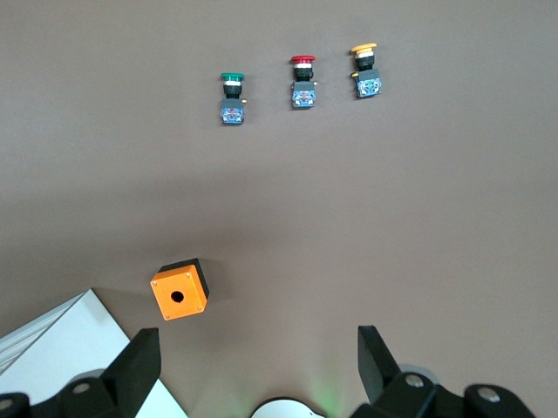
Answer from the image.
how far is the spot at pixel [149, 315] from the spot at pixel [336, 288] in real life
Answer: 366 mm
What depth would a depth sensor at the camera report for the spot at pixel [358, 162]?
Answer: 586 mm
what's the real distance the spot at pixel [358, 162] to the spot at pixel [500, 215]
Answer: 288 mm
